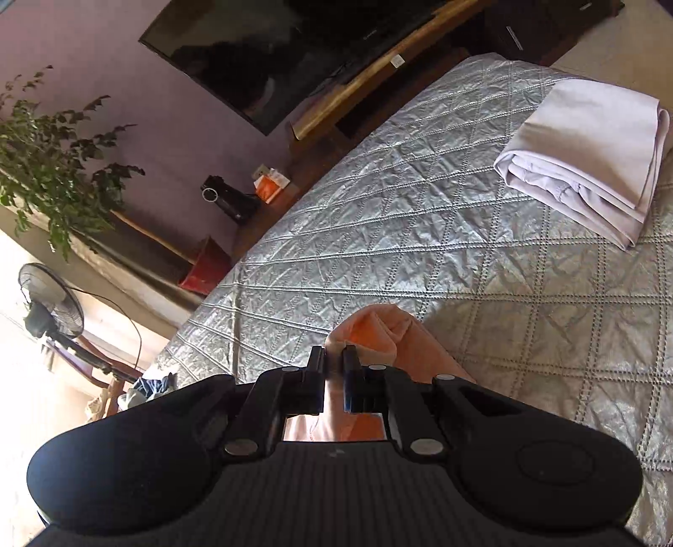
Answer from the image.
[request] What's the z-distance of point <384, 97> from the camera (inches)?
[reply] 37.0
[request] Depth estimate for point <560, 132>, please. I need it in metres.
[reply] 0.207
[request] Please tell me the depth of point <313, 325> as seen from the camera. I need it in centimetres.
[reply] 37.8
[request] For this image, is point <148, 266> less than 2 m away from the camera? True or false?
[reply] True.
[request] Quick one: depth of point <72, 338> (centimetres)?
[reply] 105.8
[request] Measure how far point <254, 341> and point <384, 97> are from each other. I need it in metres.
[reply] 0.914
